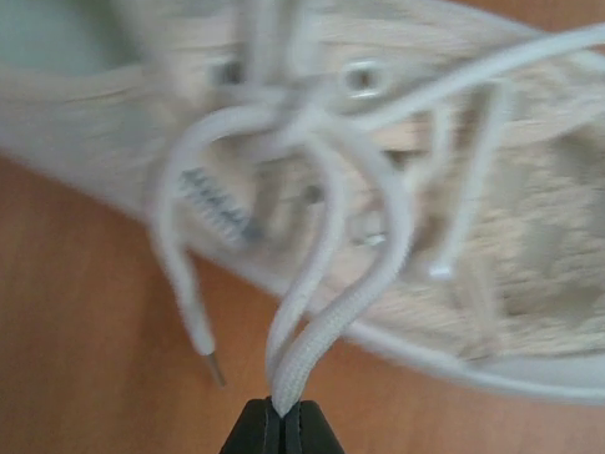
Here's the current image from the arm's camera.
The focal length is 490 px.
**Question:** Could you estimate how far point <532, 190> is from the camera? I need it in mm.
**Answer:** 125 mm.

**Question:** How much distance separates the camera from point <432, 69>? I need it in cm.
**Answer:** 11.3 cm.

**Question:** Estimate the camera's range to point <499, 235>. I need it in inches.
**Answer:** 4.8 in.

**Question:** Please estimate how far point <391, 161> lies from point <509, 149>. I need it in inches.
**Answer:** 1.2 in.

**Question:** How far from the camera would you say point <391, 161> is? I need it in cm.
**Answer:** 11.4 cm.

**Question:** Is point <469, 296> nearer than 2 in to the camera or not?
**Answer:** No.

